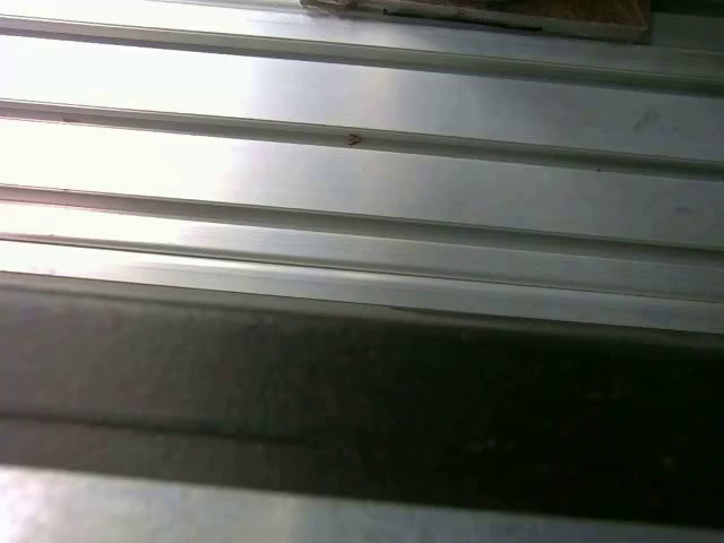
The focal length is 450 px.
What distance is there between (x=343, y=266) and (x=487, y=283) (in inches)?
2.55

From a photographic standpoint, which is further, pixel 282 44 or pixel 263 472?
pixel 282 44

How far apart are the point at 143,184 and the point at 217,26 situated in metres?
0.083

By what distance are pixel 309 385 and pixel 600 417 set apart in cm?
13.0

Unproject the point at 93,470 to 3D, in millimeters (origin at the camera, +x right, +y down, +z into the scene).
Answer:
(-113, 82, 189)

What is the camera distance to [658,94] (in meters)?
0.208

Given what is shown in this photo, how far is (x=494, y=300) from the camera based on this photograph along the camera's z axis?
20.1cm

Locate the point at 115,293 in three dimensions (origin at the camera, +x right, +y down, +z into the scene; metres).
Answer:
(-0.112, 0.008, 0.205)

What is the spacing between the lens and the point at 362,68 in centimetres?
20.8

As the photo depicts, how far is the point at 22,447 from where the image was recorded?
0.189 m

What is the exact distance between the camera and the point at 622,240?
0.201 m

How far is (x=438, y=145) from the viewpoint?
0.683 feet

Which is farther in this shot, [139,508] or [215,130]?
[215,130]

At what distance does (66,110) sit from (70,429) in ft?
0.477

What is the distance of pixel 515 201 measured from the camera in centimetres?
20.3

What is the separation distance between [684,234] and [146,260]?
0.800 feet

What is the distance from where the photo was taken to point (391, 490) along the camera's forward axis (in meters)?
0.188

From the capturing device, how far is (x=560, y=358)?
20.4 cm

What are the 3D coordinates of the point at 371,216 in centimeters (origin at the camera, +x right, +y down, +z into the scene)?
(0.6, -2.7, 20.3)

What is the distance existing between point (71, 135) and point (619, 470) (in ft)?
0.942
